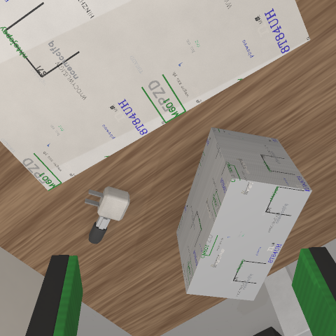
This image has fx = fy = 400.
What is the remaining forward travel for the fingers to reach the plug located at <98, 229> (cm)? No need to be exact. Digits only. 25
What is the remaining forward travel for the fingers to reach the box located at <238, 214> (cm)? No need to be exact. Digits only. 18
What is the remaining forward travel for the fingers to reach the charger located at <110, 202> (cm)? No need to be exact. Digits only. 25
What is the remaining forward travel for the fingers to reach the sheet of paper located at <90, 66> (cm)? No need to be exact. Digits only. 27
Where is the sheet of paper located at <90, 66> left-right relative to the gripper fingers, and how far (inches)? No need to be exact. left by 2
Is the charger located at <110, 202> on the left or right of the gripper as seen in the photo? left
